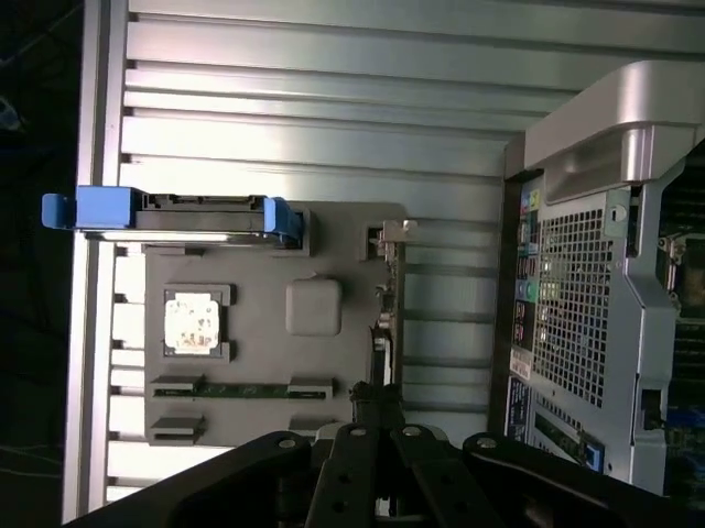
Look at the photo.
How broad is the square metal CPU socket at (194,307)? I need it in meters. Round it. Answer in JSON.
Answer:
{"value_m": 0.05}
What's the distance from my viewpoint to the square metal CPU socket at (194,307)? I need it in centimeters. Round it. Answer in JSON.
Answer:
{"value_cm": 35}
